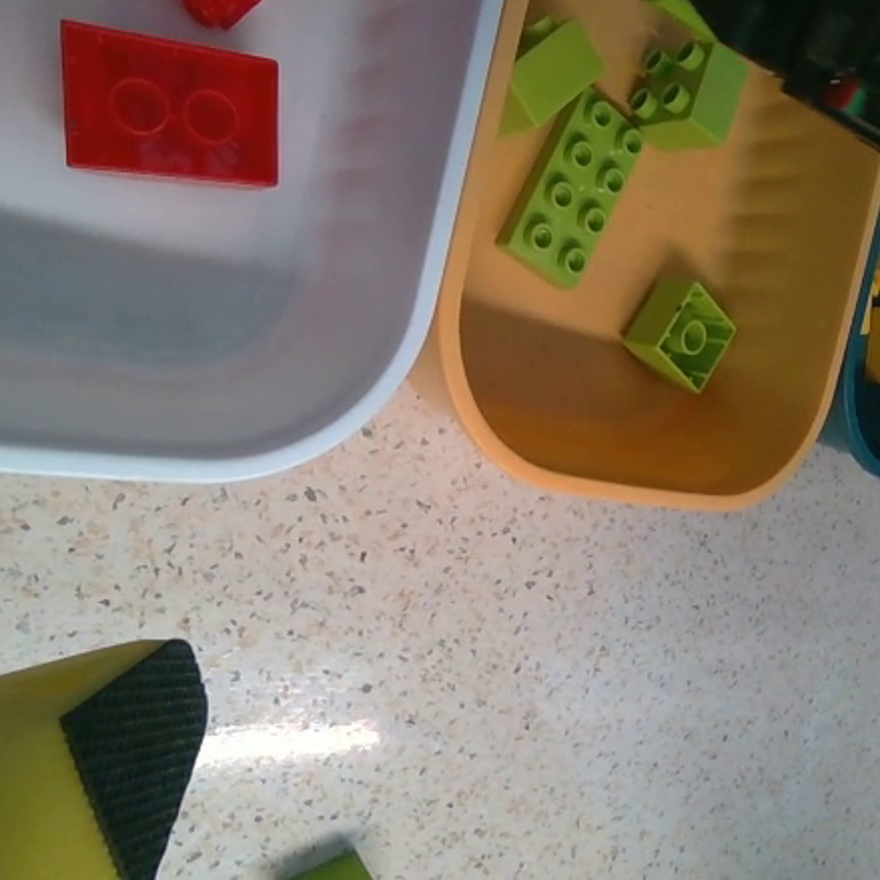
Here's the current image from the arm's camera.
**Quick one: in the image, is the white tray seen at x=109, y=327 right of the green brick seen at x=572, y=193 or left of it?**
left

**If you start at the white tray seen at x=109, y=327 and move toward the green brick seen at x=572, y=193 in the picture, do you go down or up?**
up

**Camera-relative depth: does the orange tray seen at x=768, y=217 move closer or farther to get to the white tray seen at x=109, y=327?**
closer

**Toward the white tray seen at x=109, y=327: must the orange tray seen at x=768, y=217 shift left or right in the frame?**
left

